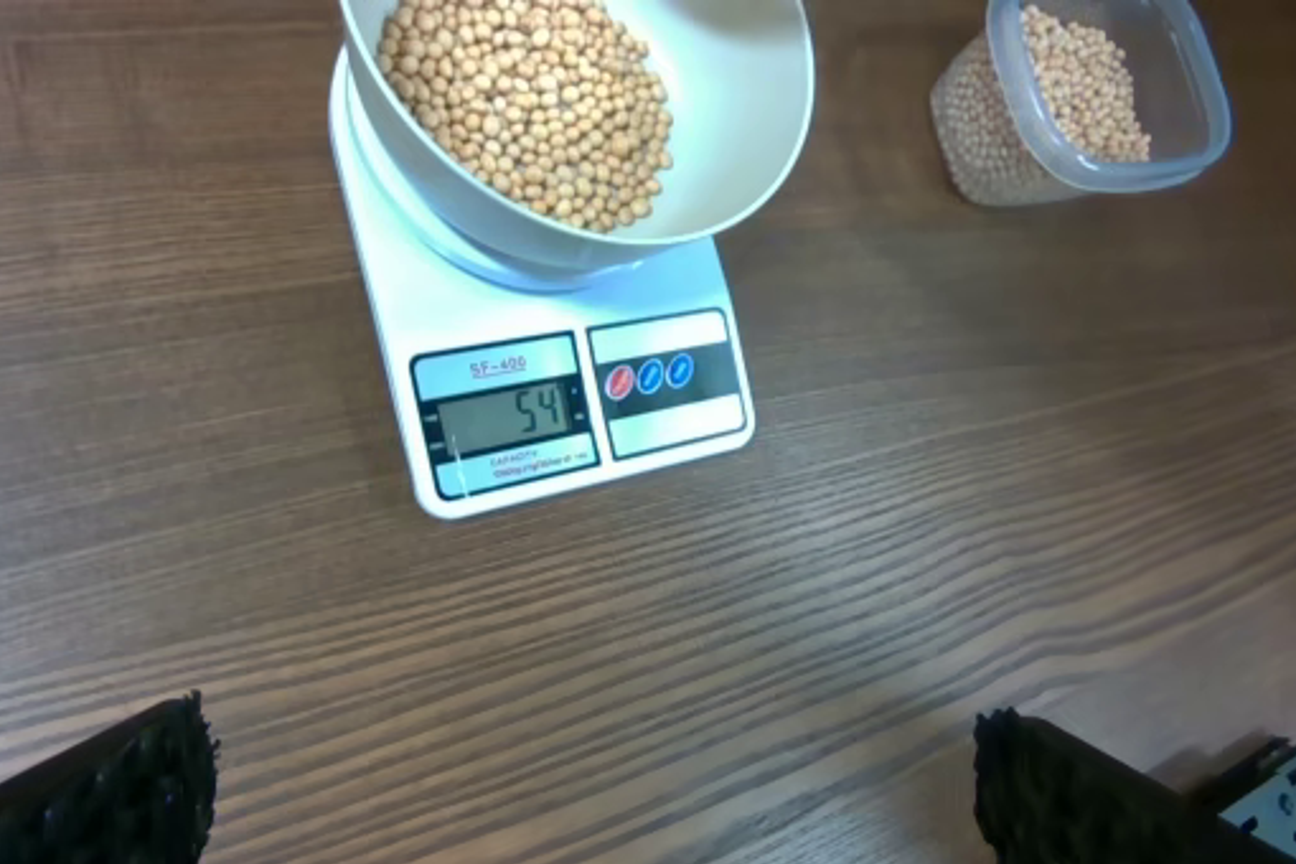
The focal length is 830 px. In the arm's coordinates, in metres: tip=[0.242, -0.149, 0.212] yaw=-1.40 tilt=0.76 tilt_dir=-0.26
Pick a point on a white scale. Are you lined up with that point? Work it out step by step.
White scale: pixel (570, 390)
Going straight down, the gripper lands at: (383, 673)
Error right in the picture ≈ 0.062 m
Error up in the picture ≈ 0.109 m
Picture right, in the arm's axes = (cos(yaw), sin(yaw)) = (cos(-1.40), sin(-1.40)) = (0.170, -0.985)
Picture up, in the arm's axes = (-sin(yaw), cos(yaw)) = (0.985, 0.170)
Move = error right × picture right + error up × picture up = 0.062 × (0.170, -0.985) + 0.109 × (0.985, 0.170) = (0.118, -0.043) m
Goal = tip + move = (0.242, -0.149) + (0.118, -0.043) = (0.360, -0.192) m
Length of the move = √(0.118² + (-0.043)²) = 0.126 m
Lined up (within 0.02 m)? 0.126 ≥ 0.02, so no
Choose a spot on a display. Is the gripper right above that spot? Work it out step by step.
Display: pixel (506, 418)
Going straight down, the gripper lands at: (383, 673)
Error right in the picture ≈ 0.038 m
Error up in the picture ≈ 0.095 m
Picture right, in the arm's axes = (cos(yaw), sin(yaw)) = (cos(-1.40), sin(-1.40)) = (0.170, -0.985)
Picture up, in the arm's axes = (-sin(yaw), cos(yaw)) = (0.985, 0.170)
Move = error right × picture right + error up × picture up = 0.038 × (0.170, -0.985) + 0.095 × (0.985, 0.170) = (0.100, -0.021) m
Goal = tip + move = (0.242, -0.149) + (0.100, -0.021) = (0.342, -0.170) m
Length of the move = √(0.100² + (-0.021)²) = 0.102 m
Lined up (within 0.02 m)? 0.102 ≥ 0.02, so no
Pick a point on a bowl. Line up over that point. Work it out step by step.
Bowl: pixel (733, 59)
Going straight down, the gripper lands at: (383, 673)
Error right in the picture ≈ 0.108 m
Error up in the picture ≈ 0.234 m
Picture right, in the arm's axes = (cos(yaw), sin(yaw)) = (cos(-1.40), sin(-1.40)) = (0.170, -0.985)
Picture up, in the arm's axes = (-sin(yaw), cos(yaw)) = (0.985, 0.170)
Move = error right × picture right + error up × picture up = 0.108 × (0.170, -0.985) + 0.234 × (0.985, 0.170) = (0.249, -0.067) m
Goal = tip + move = (0.242, -0.149) + (0.249, -0.067) = (0.491, -0.216) m
Length of the move = √(0.249² + (-0.067)²) = 0.258 m
Lined up to begin with (within 0.02 m)? 0.258 ≥ 0.02, so no
